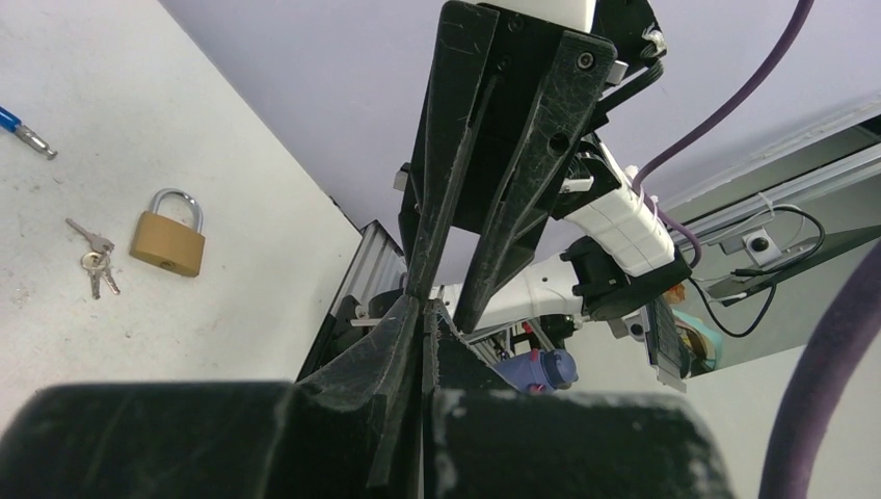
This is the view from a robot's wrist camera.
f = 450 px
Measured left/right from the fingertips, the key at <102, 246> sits 311mm to the left.
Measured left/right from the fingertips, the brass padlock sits 275mm to the left.
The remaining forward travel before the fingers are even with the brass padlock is 213mm.
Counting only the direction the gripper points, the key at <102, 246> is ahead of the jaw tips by 183mm.
